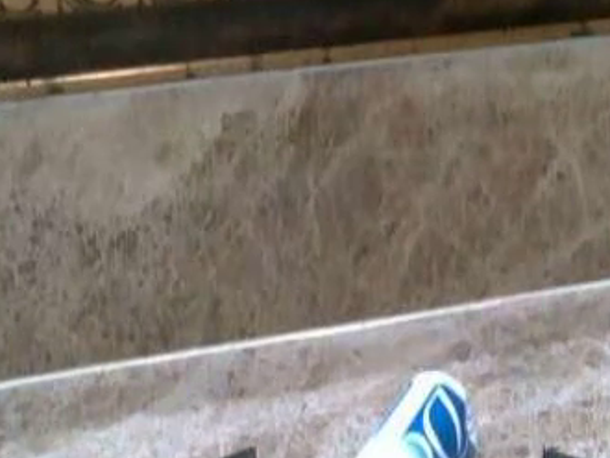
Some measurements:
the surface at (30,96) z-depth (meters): 0.337
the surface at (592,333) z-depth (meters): 0.341
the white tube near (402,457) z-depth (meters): 0.222
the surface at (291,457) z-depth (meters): 0.293
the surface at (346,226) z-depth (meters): 0.363
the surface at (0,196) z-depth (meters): 0.347
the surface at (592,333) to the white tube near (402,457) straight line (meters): 0.180
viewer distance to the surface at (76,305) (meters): 0.363
